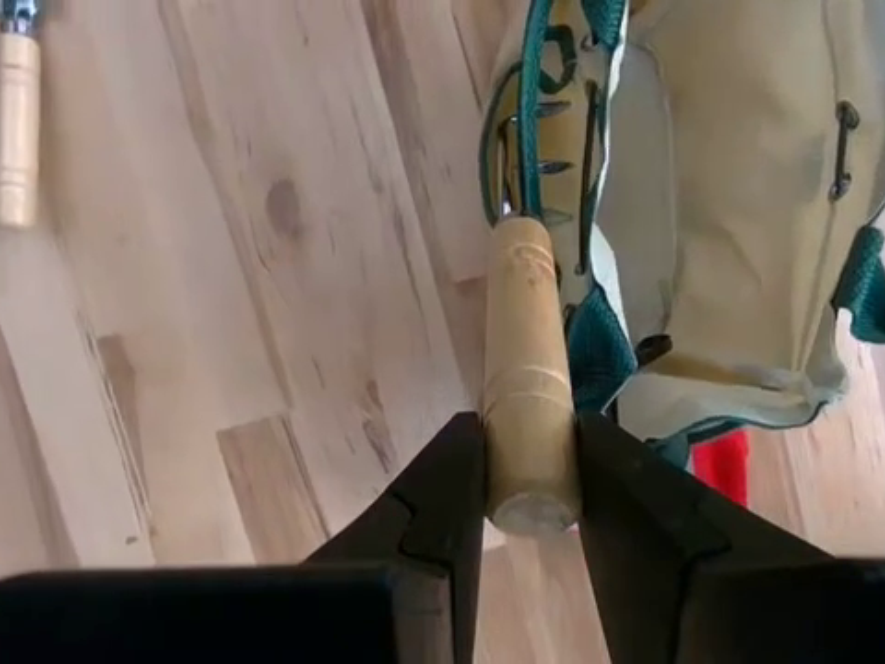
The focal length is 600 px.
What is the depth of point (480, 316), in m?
0.319
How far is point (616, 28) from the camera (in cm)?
15.4
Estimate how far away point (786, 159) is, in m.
0.177
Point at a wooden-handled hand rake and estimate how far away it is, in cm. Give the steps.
Location: (526, 351)
Opposite edges: (485, 376), (568, 371)
Apparent size = √((568 − 485)² + (376 − 371)²) = 83 px
True size ≈ 1.5 cm
Distance from the camera = focal length × true size ÷ apparent size = 600 × 1.5 ÷ 83 = 10.8 cm
